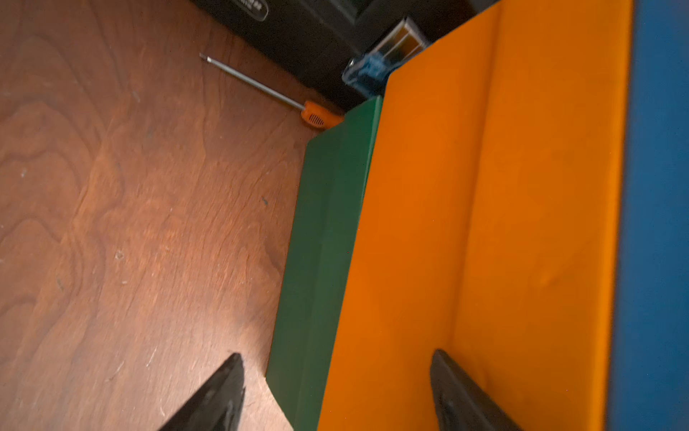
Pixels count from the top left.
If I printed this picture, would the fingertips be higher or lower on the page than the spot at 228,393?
higher
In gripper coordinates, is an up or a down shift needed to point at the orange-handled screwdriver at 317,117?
up
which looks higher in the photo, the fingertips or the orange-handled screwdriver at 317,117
the orange-handled screwdriver at 317,117
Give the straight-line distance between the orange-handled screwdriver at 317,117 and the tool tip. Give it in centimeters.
23.0
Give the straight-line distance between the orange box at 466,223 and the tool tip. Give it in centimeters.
7.1
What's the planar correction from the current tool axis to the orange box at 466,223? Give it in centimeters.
5.1 right; 4.2 up
